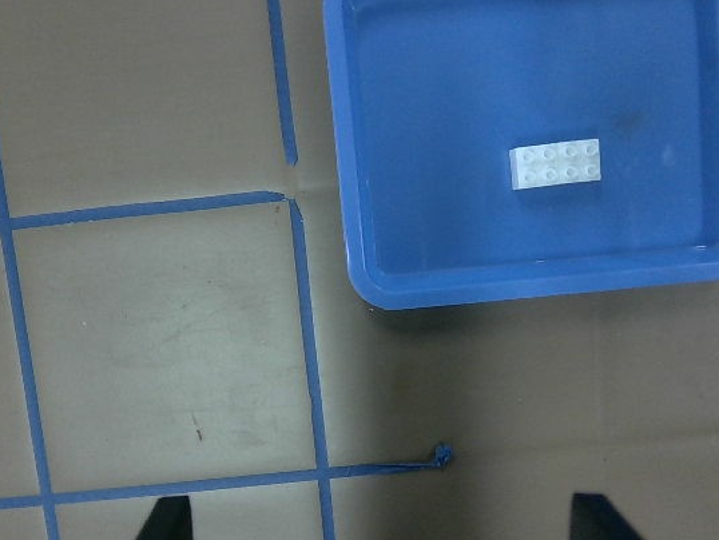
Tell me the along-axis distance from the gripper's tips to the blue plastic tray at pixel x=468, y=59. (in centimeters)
35.9 cm

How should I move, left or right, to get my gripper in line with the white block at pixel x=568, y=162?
right

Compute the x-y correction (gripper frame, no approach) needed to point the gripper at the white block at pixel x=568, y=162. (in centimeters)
right: 16.7 cm and up: 11.1 cm

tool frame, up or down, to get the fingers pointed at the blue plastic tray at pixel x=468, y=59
up

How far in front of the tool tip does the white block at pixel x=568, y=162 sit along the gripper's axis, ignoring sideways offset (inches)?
13.4 in

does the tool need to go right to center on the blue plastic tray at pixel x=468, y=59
yep

